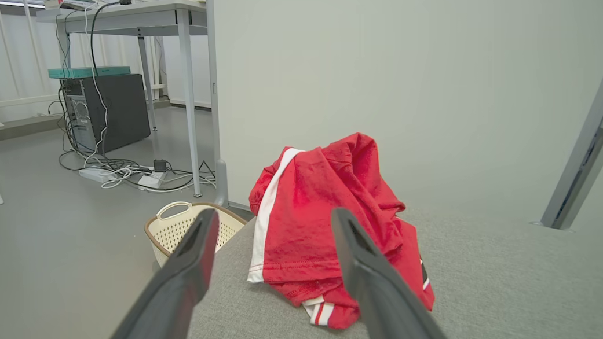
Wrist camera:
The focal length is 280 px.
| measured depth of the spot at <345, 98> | 32.5 in |
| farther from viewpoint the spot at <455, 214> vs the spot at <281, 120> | The spot at <281, 120> |
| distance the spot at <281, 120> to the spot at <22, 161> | 75.7 in |
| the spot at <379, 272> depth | 2.9 in |
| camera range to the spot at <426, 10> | 27.7 in |
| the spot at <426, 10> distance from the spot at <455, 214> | 19.7 in |
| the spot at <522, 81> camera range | 26.7 in |
